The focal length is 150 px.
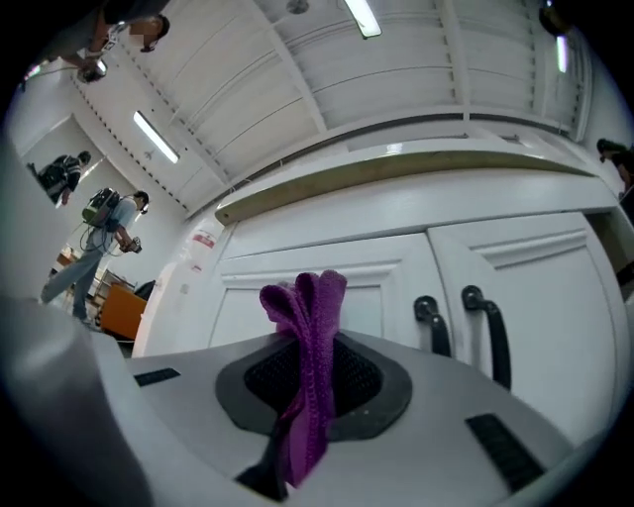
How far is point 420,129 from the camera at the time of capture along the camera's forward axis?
127.9 cm

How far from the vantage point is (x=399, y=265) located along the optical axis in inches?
4.55

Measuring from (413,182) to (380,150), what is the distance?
0.06m

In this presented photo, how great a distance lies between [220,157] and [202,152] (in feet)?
1.05

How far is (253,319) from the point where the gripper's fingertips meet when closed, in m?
0.07

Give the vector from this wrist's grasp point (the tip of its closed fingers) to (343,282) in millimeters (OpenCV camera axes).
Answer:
(25, -32, 3)

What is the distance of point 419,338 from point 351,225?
0.394ft

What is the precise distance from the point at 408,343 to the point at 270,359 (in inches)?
3.45

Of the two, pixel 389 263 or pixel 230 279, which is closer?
pixel 389 263

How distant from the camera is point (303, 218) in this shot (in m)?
0.20

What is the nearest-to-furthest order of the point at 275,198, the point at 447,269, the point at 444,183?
the point at 447,269 < the point at 444,183 < the point at 275,198

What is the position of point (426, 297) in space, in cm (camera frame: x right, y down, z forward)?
(7.7, 3.1, 9.2)

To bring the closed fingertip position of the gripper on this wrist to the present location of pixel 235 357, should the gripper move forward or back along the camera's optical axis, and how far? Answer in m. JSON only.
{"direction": "back", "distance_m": 0.049}

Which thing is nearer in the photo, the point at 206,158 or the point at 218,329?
the point at 218,329

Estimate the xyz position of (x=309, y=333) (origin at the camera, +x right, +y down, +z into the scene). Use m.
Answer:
(-0.005, 0.048, 0.084)

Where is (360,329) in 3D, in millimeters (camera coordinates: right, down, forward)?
(31, 56, 104)

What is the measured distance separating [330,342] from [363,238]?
99 millimetres

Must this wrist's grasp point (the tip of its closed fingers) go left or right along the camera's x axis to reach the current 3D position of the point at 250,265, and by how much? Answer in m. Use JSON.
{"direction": "left", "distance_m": 0.081}

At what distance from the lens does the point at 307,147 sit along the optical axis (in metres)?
1.76

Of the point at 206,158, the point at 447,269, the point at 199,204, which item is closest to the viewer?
the point at 447,269

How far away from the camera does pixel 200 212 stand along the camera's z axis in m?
2.86

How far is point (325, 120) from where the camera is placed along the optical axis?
5.157ft

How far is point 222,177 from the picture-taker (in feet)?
7.14

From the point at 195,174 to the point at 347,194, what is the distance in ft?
11.23

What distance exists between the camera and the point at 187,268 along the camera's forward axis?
808mm

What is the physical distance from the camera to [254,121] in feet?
5.14

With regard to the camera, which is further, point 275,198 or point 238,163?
point 238,163
